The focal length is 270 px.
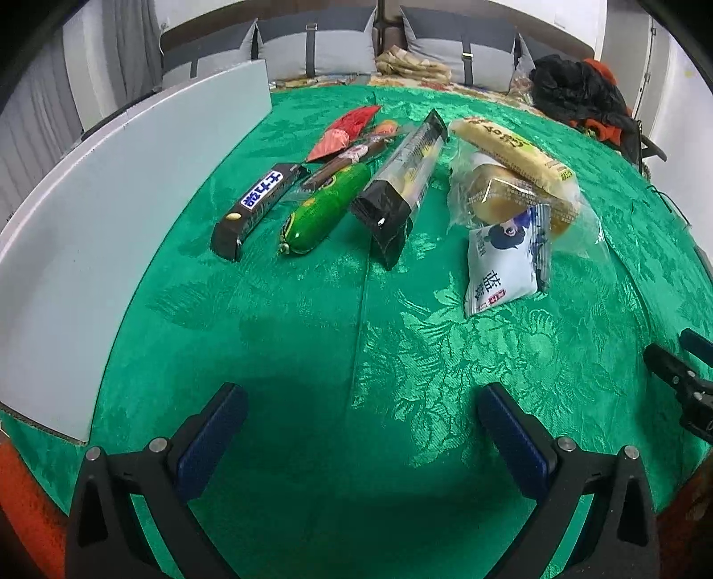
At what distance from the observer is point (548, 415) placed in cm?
10.4

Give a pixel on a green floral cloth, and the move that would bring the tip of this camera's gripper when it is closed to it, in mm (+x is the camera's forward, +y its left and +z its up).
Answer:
(401, 356), offset (-6, -19, 12)

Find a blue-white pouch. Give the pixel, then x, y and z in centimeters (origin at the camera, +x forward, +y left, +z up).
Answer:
[506, 267], at (11.9, -7.0, 1.9)

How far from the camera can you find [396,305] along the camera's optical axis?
140 mm

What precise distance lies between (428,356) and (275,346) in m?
0.073

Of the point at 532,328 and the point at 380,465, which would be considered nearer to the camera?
the point at 380,465

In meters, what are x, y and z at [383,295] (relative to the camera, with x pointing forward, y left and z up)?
(0.143, -0.012, 0.006)

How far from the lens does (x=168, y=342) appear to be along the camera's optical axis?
12.7cm

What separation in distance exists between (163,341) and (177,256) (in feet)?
0.231

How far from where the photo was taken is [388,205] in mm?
146

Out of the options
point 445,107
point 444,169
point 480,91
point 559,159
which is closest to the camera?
point 444,169

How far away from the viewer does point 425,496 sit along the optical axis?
0.089 metres

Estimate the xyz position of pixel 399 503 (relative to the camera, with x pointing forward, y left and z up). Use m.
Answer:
(0.088, -0.016, -0.078)

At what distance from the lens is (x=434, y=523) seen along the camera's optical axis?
0.269 feet

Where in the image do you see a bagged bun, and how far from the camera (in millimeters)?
(503, 196), 143 millimeters

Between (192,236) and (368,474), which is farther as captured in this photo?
(192,236)

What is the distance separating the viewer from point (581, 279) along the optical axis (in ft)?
0.500

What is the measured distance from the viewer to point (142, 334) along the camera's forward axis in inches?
5.09

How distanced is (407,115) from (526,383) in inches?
14.61

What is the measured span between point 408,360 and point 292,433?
2.42 inches
